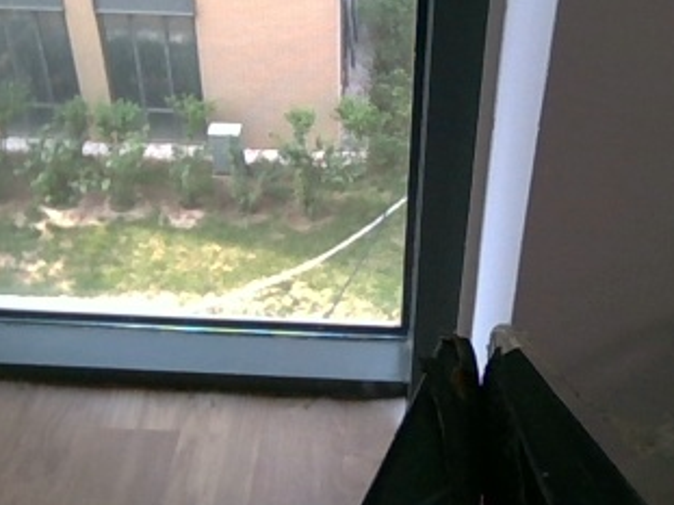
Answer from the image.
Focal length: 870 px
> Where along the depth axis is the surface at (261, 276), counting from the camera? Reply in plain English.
It's 1.124 metres away.
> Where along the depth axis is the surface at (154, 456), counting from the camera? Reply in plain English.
It's 1.118 metres away.
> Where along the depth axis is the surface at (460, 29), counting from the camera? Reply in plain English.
It's 0.708 metres away.
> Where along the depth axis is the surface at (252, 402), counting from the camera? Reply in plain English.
It's 1.189 metres away.
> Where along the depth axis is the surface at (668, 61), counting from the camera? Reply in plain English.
It's 0.488 metres away.
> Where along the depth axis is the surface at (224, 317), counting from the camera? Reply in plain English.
It's 1.180 metres away.
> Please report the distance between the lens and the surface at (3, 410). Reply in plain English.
Around 1.188 metres.
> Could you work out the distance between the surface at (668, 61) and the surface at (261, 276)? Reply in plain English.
About 0.713 metres.
